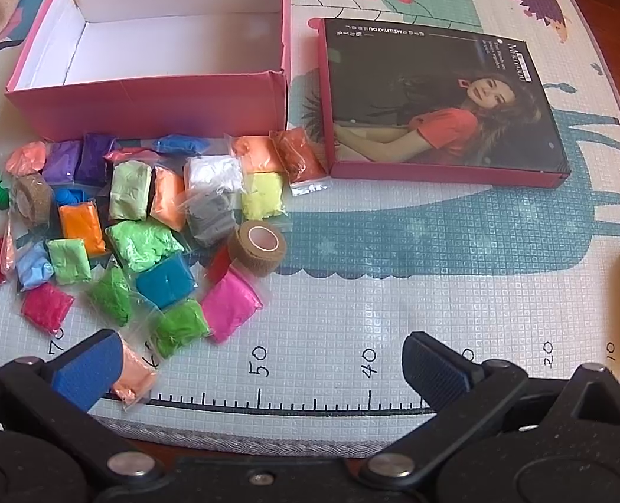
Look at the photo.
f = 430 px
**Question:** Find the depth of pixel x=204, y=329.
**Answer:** About 0.372 m.

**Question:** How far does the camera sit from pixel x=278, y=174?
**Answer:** About 0.441 m.

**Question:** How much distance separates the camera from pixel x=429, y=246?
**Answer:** About 0.441 m.

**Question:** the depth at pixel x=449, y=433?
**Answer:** About 0.067 m.

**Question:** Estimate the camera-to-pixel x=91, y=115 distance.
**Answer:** About 0.394 m.

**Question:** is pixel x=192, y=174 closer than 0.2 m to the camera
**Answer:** No.

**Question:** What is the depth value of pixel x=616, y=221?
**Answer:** About 0.472 m.

